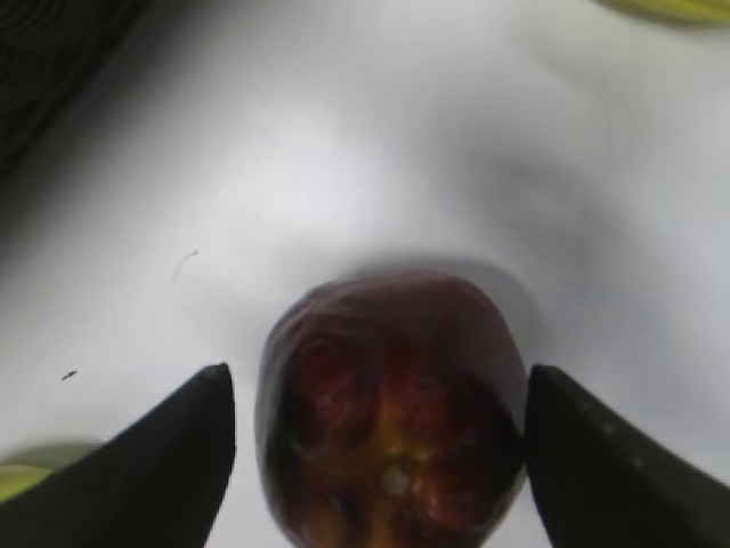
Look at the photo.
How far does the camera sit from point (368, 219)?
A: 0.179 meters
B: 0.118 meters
A
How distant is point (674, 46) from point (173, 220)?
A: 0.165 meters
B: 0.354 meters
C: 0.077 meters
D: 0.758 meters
A
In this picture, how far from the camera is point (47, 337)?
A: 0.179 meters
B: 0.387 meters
A
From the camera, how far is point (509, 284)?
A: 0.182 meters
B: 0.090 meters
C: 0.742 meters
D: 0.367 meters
A
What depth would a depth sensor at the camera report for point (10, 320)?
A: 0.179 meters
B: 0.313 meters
A
